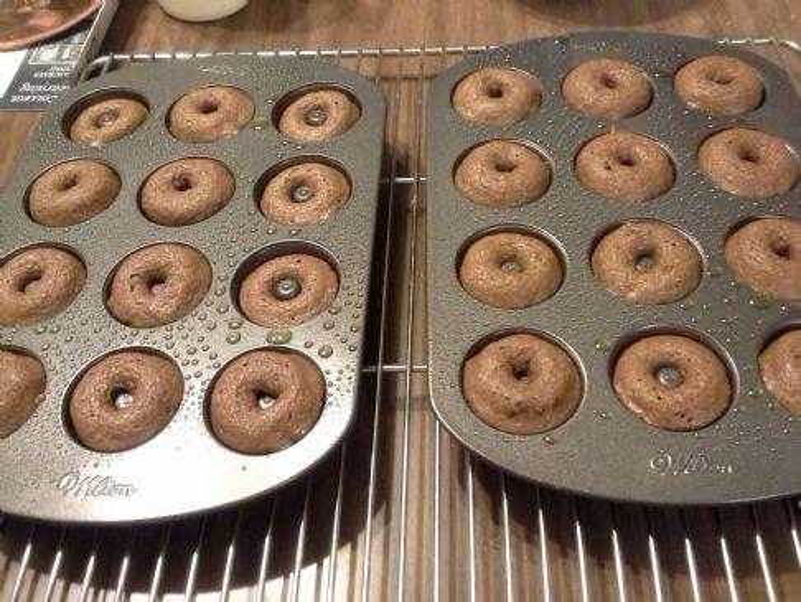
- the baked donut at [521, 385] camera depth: 497 mm.
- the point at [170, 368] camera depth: 517 mm.
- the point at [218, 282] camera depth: 545 mm.
